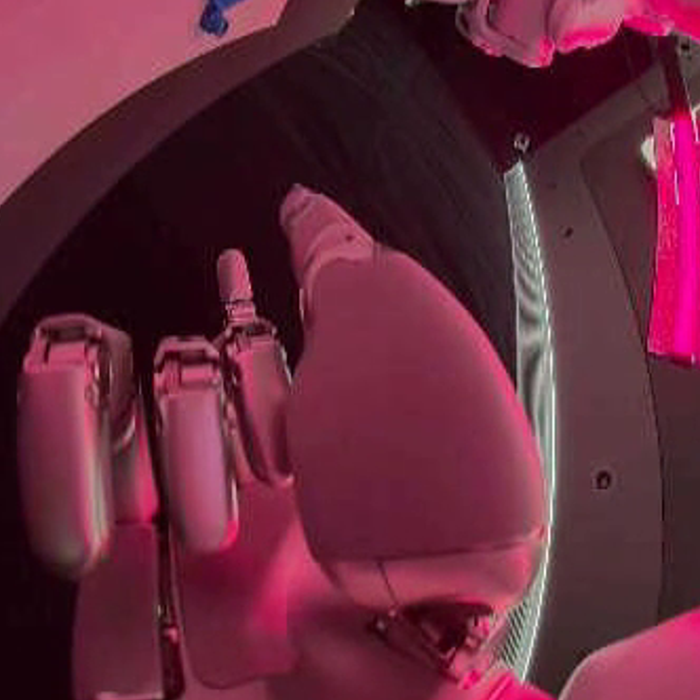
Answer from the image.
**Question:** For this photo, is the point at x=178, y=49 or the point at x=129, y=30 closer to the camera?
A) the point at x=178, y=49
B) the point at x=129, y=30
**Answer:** B) the point at x=129, y=30

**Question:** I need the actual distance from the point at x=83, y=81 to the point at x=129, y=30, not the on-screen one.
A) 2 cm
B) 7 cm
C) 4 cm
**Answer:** C) 4 cm

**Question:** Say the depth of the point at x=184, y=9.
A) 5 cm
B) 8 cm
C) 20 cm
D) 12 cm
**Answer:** D) 12 cm

